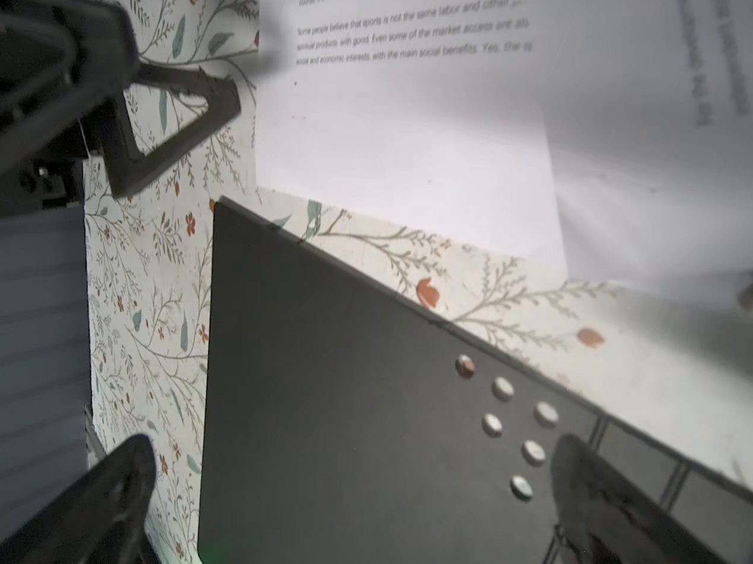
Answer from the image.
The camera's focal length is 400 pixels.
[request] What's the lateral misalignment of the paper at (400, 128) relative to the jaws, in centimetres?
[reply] right 2.0 centimetres
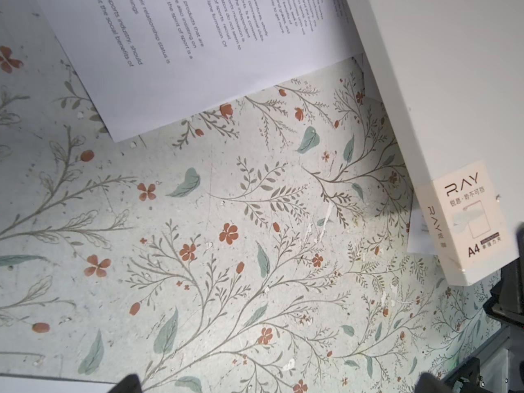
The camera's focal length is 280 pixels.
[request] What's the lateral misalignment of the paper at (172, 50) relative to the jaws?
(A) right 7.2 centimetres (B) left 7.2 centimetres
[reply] (B)
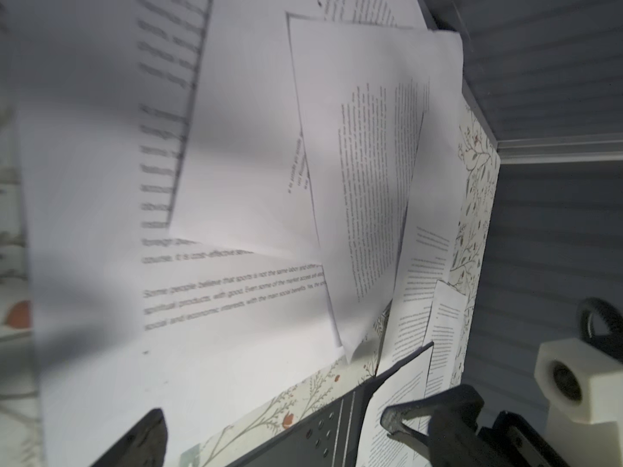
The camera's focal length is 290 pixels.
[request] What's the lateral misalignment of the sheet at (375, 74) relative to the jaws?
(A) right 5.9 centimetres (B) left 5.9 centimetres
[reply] (A)
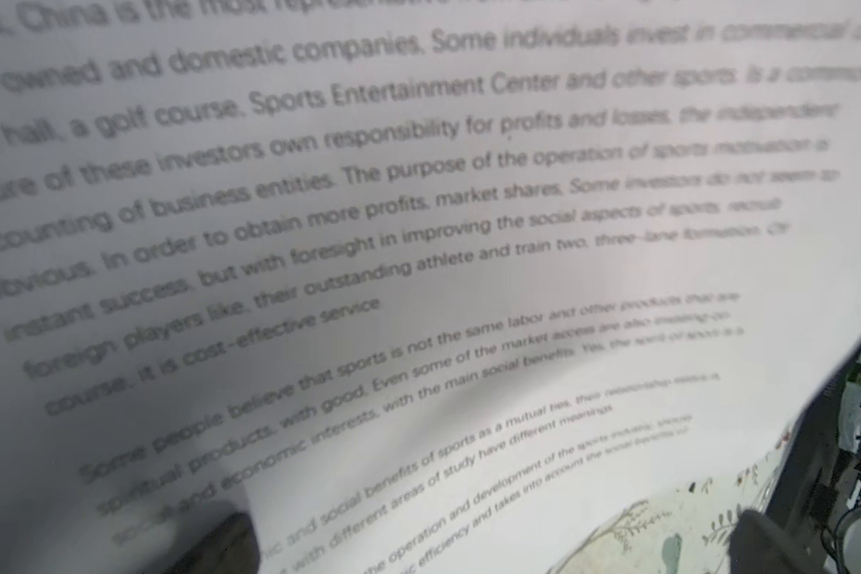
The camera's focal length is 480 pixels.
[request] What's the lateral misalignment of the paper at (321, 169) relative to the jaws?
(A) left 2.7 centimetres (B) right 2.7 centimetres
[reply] (A)
